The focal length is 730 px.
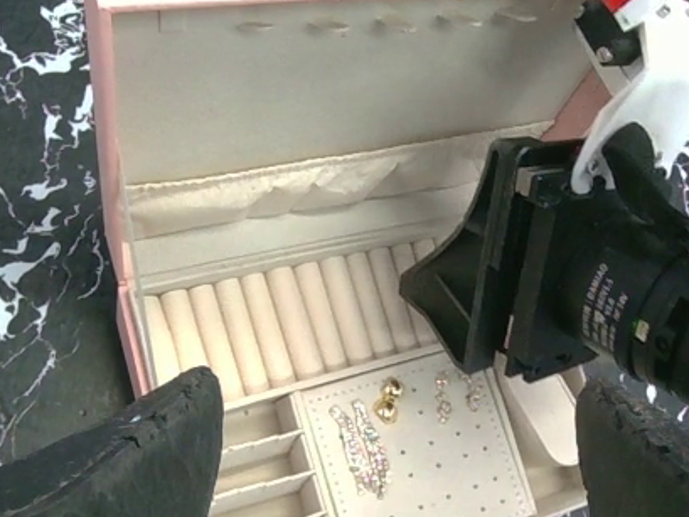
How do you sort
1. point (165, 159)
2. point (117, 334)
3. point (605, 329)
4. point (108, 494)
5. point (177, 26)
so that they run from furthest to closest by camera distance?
point (117, 334)
point (165, 159)
point (605, 329)
point (177, 26)
point (108, 494)

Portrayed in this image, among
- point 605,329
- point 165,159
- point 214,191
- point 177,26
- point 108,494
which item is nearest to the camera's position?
point 108,494

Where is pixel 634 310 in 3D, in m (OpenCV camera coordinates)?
(0.102, 0.018, 0.247)

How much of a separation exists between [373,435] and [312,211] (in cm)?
11.7

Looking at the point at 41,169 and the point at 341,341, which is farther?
the point at 41,169

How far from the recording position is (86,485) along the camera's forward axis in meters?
0.089

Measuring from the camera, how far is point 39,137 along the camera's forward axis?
1.404ft

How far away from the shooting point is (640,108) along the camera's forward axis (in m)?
0.252

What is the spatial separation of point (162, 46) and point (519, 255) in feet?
0.487

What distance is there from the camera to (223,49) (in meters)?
0.251

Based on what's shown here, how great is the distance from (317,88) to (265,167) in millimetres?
54

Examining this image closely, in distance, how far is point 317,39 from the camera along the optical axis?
0.262 m

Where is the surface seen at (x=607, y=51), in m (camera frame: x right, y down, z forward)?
(0.091, -0.072, 0.250)

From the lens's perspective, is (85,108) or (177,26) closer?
(177,26)

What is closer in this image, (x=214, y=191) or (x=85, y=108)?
(x=214, y=191)

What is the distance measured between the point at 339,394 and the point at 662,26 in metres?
0.217

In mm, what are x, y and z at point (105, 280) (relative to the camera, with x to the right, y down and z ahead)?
(-132, 13, 417)

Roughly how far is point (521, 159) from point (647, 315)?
0.073 metres

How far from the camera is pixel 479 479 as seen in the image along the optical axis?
1.202 feet

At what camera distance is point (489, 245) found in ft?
0.942

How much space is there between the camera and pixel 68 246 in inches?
16.39

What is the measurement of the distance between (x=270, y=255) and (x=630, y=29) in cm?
19.6

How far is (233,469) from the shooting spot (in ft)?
1.120
